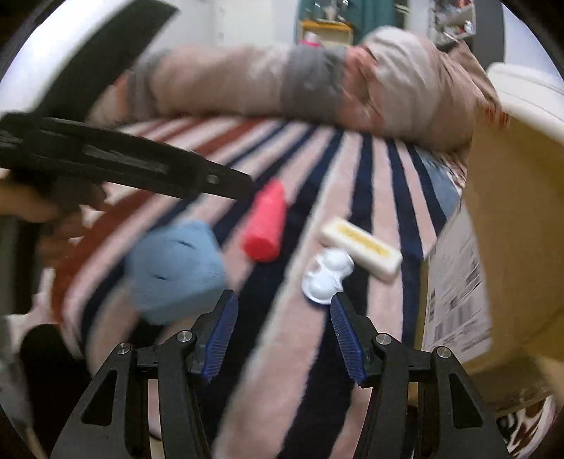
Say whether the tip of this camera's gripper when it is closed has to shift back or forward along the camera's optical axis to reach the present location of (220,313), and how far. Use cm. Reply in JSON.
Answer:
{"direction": "back", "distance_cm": 3.6}

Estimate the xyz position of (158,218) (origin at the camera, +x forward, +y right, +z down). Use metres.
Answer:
(0.228, -0.146, -0.027)

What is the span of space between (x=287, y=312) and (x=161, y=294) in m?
0.10

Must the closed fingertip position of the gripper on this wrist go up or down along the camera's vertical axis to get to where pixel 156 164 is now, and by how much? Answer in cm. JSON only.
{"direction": "up", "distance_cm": 6.7}

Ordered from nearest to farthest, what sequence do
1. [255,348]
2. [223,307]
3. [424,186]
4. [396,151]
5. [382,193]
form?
1. [223,307]
2. [255,348]
3. [382,193]
4. [424,186]
5. [396,151]

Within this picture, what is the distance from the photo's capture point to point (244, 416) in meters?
0.10

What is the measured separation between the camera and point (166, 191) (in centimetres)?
8.1

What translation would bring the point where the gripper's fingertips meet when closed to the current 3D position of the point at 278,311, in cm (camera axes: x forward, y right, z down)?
(3.3, -0.3, 1.8)

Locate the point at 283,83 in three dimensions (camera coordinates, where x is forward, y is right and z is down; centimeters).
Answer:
(43.6, 0.5, -39.0)

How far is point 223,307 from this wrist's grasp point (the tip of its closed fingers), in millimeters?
43

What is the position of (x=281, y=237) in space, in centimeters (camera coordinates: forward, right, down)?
(21.9, 0.1, -0.3)

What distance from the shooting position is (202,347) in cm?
7.1

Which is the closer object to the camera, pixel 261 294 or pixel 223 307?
pixel 223 307

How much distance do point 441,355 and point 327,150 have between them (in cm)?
39.9

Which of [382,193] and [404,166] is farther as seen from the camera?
[404,166]

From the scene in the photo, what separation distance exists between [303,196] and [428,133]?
0.47 metres

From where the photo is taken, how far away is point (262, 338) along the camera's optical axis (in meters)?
0.15

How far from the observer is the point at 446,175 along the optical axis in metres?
0.38

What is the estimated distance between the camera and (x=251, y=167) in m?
0.32

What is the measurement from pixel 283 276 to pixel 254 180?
161mm

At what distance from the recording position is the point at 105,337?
0.414 feet

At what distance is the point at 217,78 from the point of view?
440 mm

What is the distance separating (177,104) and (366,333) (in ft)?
2.37

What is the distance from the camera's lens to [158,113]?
1.839 feet

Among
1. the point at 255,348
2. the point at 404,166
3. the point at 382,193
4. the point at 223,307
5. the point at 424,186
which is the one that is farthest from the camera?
the point at 404,166

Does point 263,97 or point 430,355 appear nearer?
point 430,355
